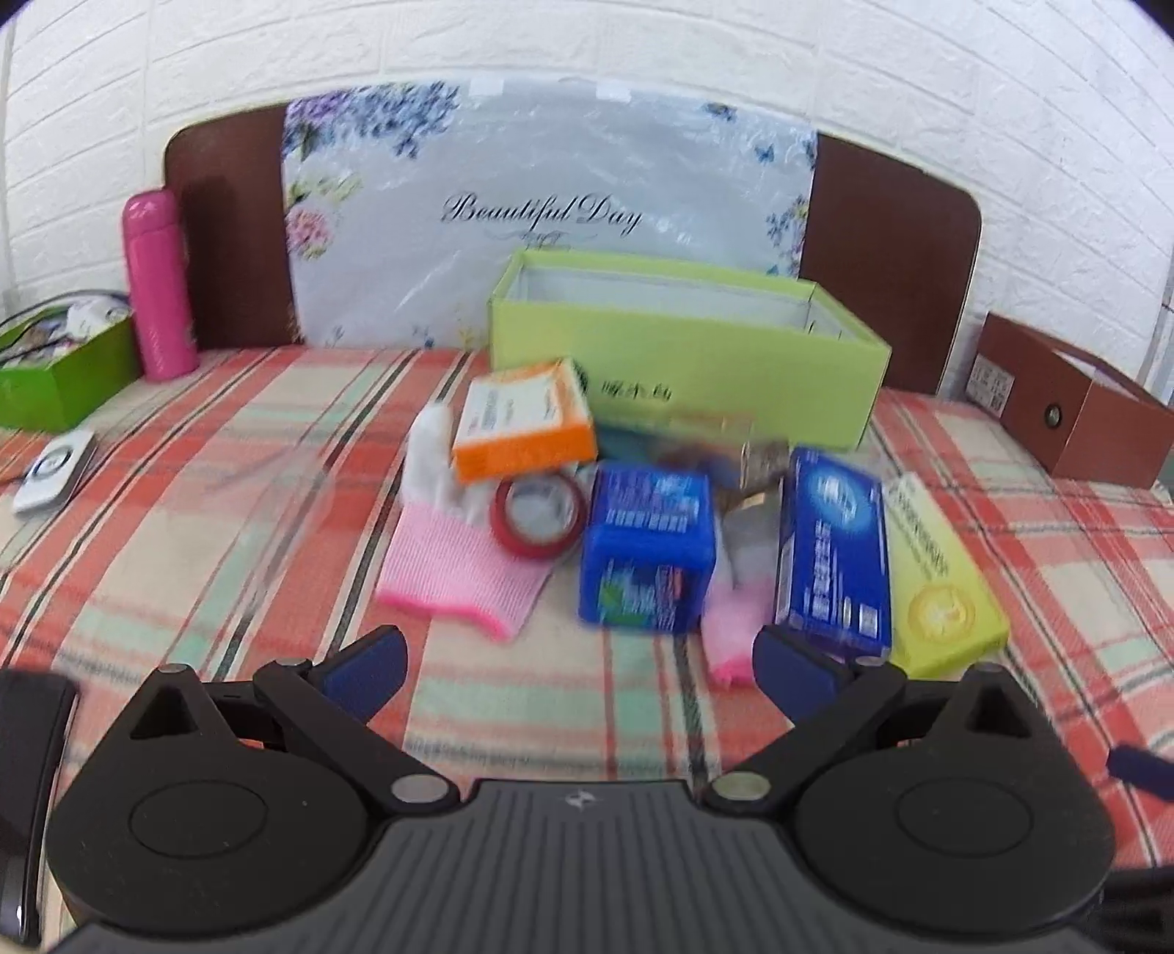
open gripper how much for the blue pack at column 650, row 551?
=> approximately 5 cm
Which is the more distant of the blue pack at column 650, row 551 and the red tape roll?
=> the red tape roll
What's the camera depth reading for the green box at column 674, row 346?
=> approximately 34 cm
